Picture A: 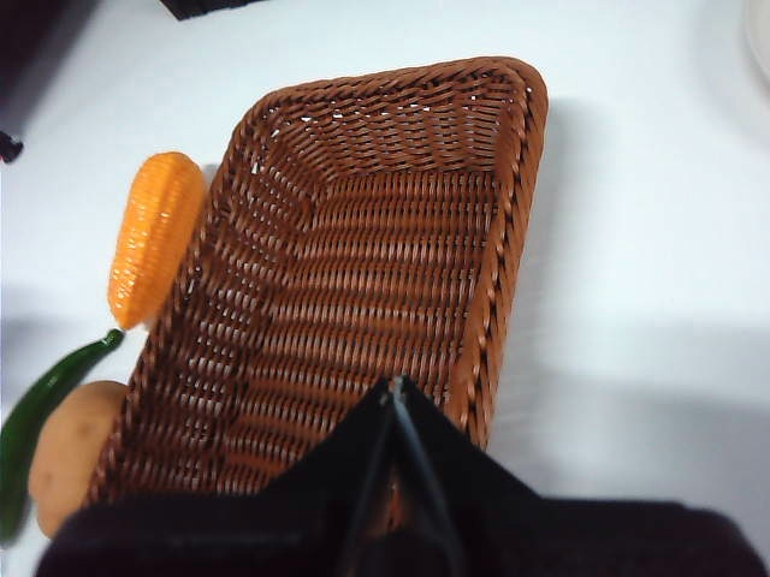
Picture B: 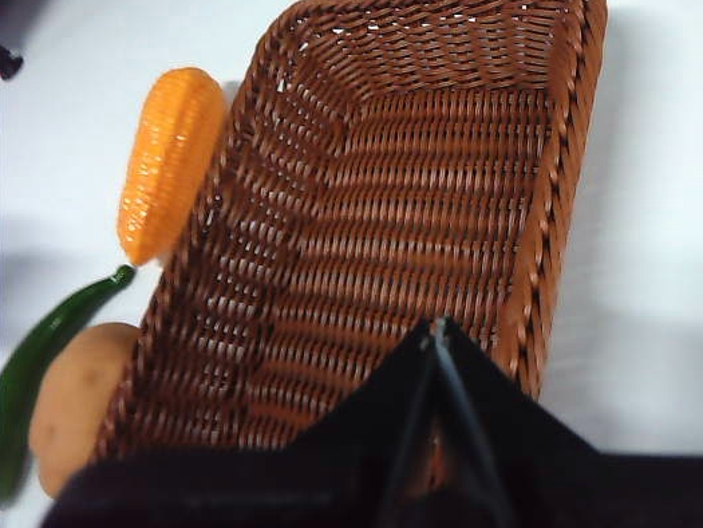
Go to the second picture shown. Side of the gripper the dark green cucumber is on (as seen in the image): left
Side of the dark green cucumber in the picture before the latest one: left.
